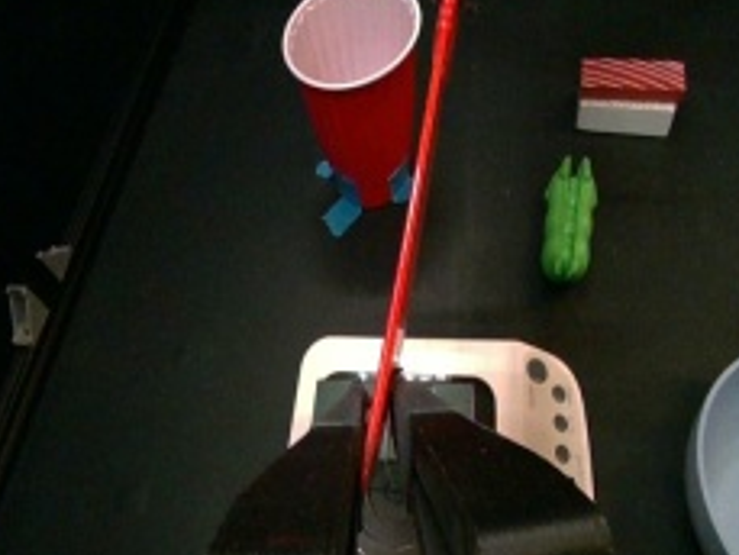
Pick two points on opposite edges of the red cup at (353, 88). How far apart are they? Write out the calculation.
Physical size ≈ 8.0 cm
Edges: (302, 85), (414, 93)
Size in pixels = √((414 − 302)² + (93 − 85)²) = 112 px
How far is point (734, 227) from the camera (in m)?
0.356
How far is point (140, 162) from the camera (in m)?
0.507
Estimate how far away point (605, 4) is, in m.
0.473
